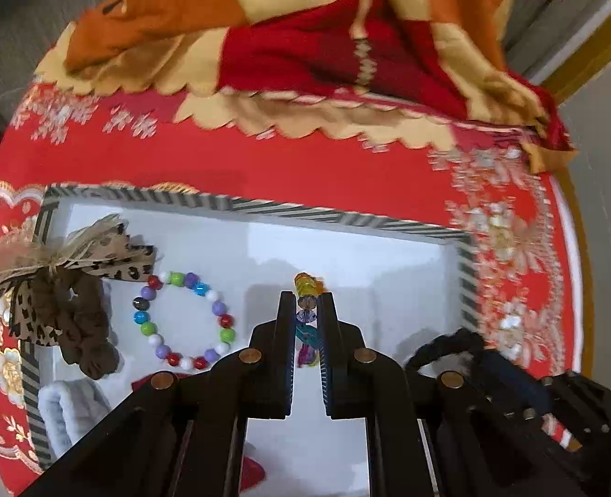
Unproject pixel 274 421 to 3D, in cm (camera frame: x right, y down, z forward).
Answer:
(-2.1, 12.1, 17.1)

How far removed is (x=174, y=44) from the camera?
193 mm

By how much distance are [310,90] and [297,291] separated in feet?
0.590

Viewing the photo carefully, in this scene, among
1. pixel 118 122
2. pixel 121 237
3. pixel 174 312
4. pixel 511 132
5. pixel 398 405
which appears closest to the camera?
pixel 398 405

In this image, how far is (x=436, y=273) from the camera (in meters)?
0.221

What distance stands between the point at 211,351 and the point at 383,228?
0.475 feet

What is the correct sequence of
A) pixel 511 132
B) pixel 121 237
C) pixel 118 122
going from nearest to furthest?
pixel 121 237 < pixel 118 122 < pixel 511 132

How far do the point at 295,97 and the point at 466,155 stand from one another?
195mm

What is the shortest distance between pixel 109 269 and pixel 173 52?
197 millimetres

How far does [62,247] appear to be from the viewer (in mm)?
135

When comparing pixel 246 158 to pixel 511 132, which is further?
pixel 511 132

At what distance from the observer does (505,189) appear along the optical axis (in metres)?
0.270

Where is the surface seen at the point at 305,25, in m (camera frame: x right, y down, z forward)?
(0.000, -0.223, 0.222)

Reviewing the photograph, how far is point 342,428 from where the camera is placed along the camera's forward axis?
179mm

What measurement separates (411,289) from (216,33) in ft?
0.928

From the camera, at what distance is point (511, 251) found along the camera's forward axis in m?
0.251

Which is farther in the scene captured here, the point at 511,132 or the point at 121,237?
the point at 511,132

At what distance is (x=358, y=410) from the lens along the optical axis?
0.223ft

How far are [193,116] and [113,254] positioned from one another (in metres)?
0.133

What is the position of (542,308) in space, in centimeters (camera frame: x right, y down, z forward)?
(28.1, 7.6, 24.6)

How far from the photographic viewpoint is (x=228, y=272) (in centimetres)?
18.8

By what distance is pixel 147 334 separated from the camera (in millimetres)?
163

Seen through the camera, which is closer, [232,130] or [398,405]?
[398,405]
